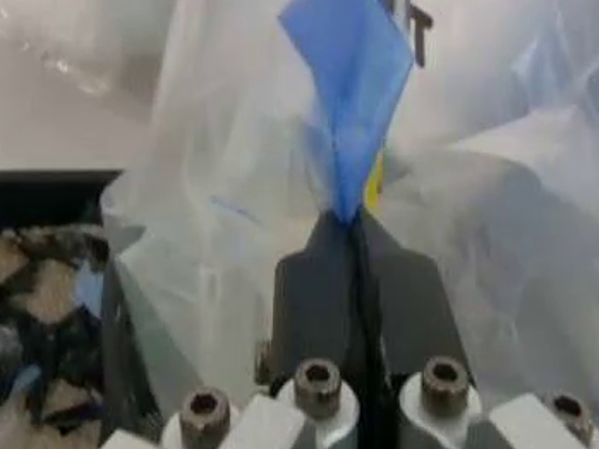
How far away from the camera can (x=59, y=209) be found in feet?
1.72

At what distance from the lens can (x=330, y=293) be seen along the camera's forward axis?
0.10 m

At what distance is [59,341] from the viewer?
17.92 inches

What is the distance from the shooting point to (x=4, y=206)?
492 mm

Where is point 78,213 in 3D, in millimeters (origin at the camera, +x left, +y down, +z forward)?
(214, -8, 535)

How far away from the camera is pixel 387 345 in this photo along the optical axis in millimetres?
92

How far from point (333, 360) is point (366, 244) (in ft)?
0.10

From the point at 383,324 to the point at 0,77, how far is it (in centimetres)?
43.7

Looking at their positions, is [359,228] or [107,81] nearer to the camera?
[359,228]

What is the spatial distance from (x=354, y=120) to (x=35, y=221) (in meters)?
0.46

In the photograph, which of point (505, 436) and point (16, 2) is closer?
point (505, 436)

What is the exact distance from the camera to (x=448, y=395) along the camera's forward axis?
0.08m

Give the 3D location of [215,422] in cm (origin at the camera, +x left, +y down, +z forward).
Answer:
(1.3, 2.3, 8.5)

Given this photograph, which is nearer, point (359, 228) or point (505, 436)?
point (505, 436)

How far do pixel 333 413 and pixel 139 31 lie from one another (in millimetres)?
318

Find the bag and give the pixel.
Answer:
(526, 216)

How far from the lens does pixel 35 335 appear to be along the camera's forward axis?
0.45 metres

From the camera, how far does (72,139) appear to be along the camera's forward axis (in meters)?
0.50
